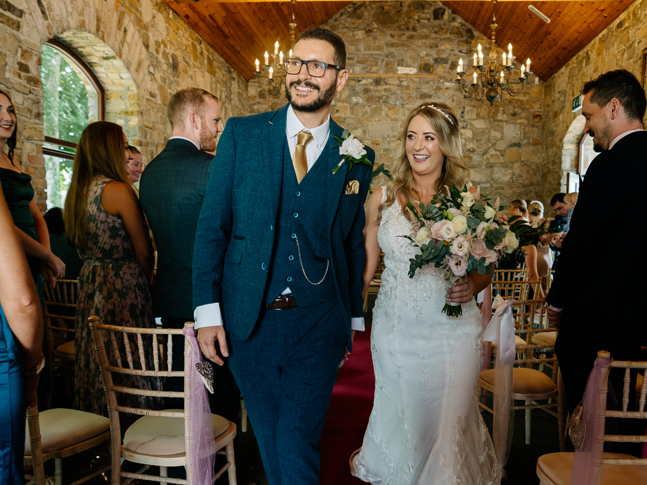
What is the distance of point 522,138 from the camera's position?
10533 millimetres

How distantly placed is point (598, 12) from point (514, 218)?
692 cm

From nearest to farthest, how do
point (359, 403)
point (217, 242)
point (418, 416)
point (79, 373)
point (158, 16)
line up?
point (217, 242) → point (418, 416) → point (79, 373) → point (359, 403) → point (158, 16)

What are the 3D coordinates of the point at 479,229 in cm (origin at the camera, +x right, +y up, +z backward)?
(66, 5, -207)

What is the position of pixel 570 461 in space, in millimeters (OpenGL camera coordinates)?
(1058, -940, -2037)

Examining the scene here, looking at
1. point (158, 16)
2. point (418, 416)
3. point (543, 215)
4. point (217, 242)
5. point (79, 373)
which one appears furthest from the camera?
point (543, 215)

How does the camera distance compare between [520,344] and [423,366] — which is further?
[520,344]

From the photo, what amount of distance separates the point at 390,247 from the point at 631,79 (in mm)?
1364

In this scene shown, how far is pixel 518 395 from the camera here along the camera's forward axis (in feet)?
9.57

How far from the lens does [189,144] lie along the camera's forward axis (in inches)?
114

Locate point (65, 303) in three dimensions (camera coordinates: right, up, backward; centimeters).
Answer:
(-191, -46, -386)

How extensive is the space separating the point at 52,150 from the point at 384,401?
484cm

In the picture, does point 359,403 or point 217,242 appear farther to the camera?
point 359,403

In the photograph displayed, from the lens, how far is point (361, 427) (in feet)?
12.0

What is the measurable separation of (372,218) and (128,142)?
507 centimetres

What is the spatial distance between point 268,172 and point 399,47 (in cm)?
1010

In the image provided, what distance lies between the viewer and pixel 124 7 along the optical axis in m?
6.43

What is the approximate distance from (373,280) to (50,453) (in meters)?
4.97

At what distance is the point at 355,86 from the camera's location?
1097 centimetres

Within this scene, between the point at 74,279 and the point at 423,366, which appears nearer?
the point at 423,366

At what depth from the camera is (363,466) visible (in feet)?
9.22

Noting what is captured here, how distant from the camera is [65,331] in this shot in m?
4.06

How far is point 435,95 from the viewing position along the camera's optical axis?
1090 cm
